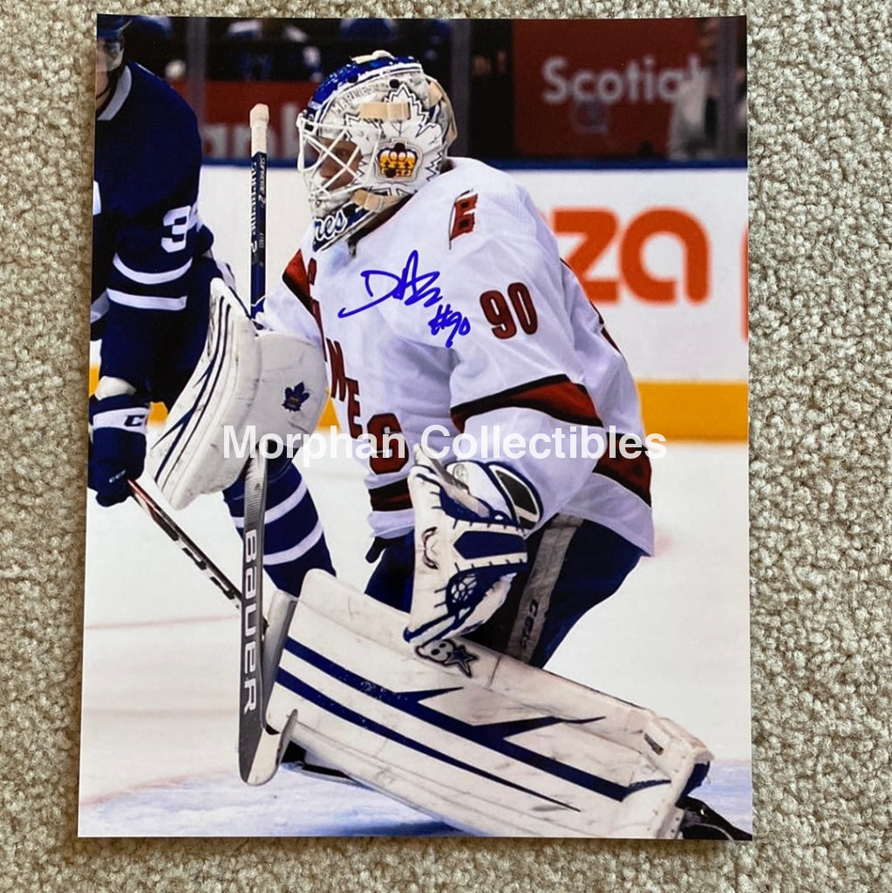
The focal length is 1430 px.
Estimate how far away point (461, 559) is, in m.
0.432
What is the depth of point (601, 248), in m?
0.449
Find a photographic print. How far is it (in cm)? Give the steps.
Location: (416, 426)
Edge pixels: (410, 833), (422, 21)
Span in pixels = sqrt((422 - 410)**2 + (833 - 21)**2) = 812 px
True span ~ 25.2 cm
Distance = focal length * true span / span in pixels = 1430 * 25.2 / 812 = 44.4 cm
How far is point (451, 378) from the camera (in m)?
0.440
